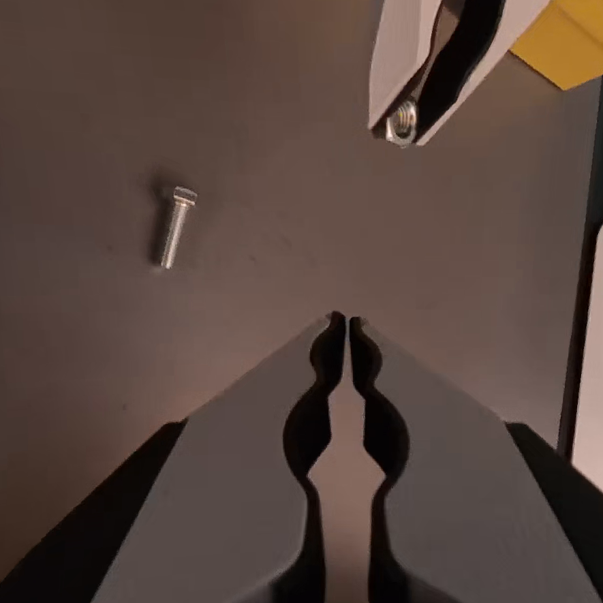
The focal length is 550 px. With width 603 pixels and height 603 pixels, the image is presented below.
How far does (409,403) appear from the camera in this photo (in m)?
0.097

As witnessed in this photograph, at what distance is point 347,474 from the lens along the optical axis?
0.981 feet

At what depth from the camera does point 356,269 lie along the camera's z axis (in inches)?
12.63

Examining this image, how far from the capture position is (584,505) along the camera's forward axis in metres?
0.073

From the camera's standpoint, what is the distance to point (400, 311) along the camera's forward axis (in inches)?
12.97

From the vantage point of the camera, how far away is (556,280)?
38.9 centimetres

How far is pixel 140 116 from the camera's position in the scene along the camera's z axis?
0.928 ft

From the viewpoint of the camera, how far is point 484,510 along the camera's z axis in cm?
7.4

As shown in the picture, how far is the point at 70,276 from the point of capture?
0.259 metres
